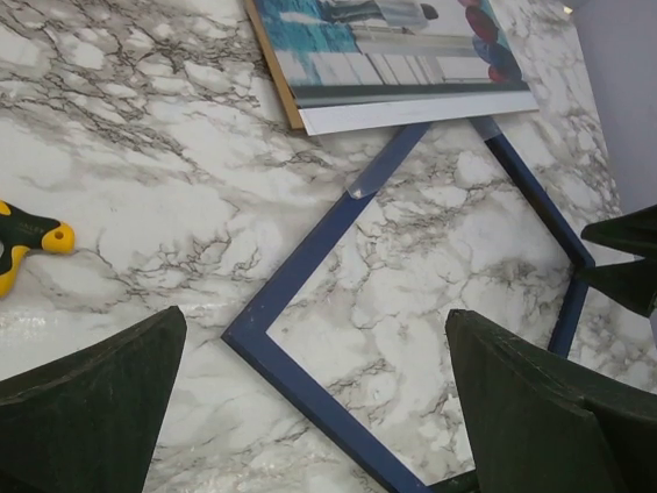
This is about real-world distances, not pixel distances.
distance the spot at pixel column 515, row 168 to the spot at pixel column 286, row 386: 42.9 centimeters.
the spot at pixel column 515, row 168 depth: 59.2 centimeters.
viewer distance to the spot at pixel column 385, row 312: 42.8 centimeters.
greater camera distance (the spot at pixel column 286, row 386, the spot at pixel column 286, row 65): The spot at pixel column 286, row 65.
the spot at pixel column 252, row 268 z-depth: 36.7 centimeters.
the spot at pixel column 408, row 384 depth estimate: 42.1 centimeters.
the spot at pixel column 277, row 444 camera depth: 33.9 centimeters.
